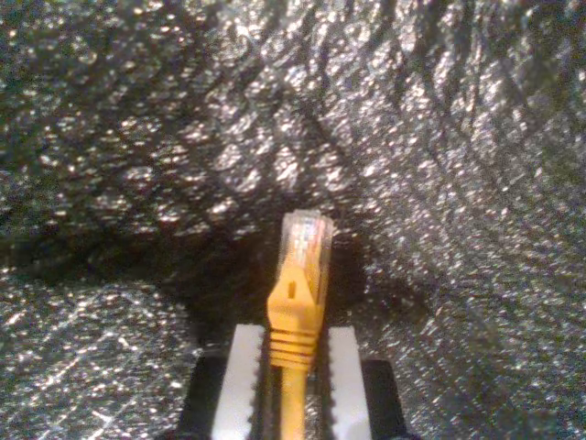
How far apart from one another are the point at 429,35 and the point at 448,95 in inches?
0.60

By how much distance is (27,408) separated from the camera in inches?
5.21

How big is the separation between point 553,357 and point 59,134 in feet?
0.484

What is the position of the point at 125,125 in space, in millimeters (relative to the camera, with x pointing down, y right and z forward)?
(-20, -38, 122)

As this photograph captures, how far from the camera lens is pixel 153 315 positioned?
0.440ft

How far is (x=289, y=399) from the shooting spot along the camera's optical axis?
13.5 centimetres

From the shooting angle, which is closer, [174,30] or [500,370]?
[174,30]

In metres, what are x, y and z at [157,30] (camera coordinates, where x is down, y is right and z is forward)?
(-0.040, -0.030, 0.119)

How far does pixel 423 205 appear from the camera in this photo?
0.473 feet

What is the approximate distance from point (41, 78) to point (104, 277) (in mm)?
45

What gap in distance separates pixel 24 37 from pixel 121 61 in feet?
0.062

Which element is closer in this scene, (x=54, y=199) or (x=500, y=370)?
(x=54, y=199)

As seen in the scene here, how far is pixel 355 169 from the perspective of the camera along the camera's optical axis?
0.450ft

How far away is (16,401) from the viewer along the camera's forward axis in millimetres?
131

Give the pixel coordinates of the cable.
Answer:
[295, 321]

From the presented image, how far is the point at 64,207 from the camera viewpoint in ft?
0.404

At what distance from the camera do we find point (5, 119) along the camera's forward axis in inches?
4.57

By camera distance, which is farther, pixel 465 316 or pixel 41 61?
pixel 465 316
